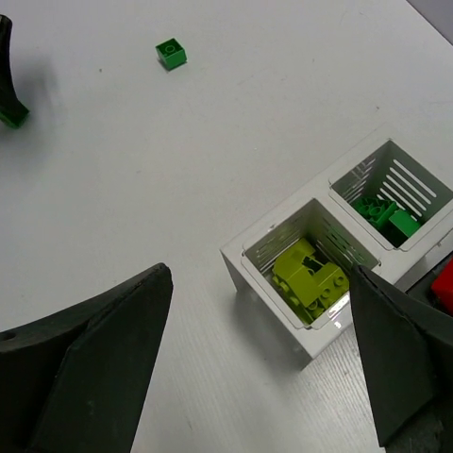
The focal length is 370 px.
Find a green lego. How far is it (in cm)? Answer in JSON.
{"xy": [172, 54], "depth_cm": 52.8}
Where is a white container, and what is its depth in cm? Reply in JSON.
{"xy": [318, 214], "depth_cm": 31.8}
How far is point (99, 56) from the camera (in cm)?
55.9
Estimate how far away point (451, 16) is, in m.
0.54
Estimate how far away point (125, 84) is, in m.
0.53
